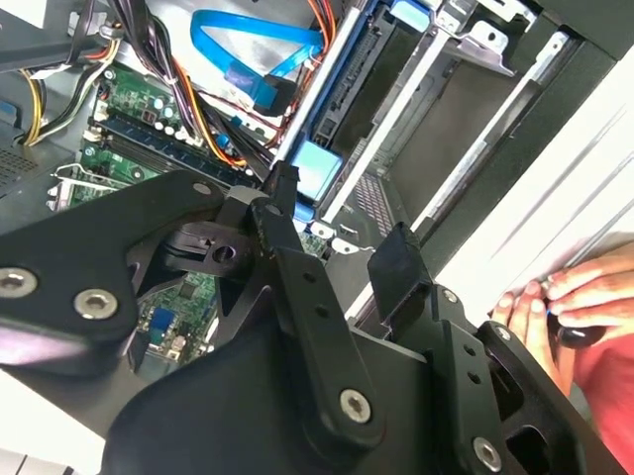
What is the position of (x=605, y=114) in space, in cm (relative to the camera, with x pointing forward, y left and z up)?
(33.9, -25.4, 10.5)

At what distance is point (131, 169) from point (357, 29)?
0.844ft

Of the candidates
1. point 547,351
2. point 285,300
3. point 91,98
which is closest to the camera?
point 285,300

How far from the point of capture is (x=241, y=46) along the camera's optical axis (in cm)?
31.8

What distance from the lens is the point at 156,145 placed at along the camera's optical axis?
12.59 inches

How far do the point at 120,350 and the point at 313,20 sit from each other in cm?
29.3

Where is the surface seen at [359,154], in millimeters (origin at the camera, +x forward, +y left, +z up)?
(203, -22, 41)

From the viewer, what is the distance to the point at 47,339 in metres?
0.058

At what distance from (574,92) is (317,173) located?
0.390 feet

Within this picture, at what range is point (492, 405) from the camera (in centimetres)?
8.1

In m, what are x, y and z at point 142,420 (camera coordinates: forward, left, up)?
(0.056, 0.025, -0.027)

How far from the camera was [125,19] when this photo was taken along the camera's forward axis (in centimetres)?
23.0

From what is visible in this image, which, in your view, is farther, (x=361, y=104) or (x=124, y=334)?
(x=361, y=104)

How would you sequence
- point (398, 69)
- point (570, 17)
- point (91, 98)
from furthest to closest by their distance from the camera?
point (91, 98)
point (398, 69)
point (570, 17)

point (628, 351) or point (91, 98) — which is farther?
point (628, 351)

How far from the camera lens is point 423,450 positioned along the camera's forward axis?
0.235 ft

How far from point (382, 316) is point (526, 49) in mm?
127

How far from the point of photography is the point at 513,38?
16.4 centimetres

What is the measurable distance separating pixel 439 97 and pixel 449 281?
20.5 centimetres

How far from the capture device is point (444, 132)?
10.74 inches

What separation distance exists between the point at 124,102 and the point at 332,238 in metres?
0.226

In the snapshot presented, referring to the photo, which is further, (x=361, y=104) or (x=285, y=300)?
(x=361, y=104)

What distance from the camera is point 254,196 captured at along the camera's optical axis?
124 millimetres
